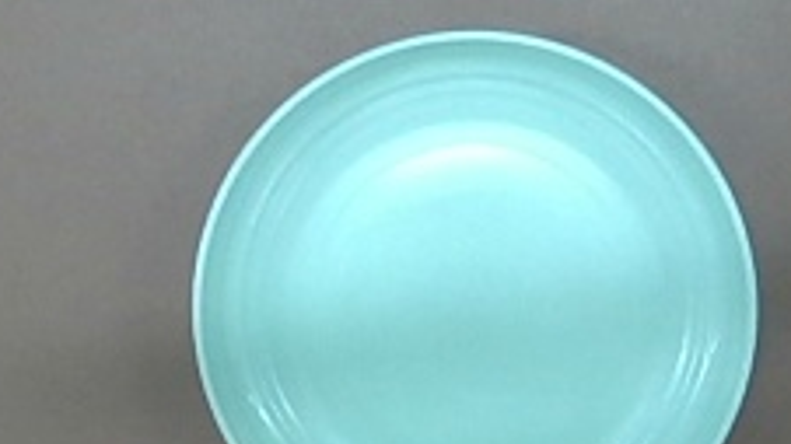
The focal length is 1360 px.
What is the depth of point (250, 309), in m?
0.492
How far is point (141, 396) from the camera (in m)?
0.516
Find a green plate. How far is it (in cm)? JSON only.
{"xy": [477, 267], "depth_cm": 49.1}
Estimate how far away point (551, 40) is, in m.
0.480
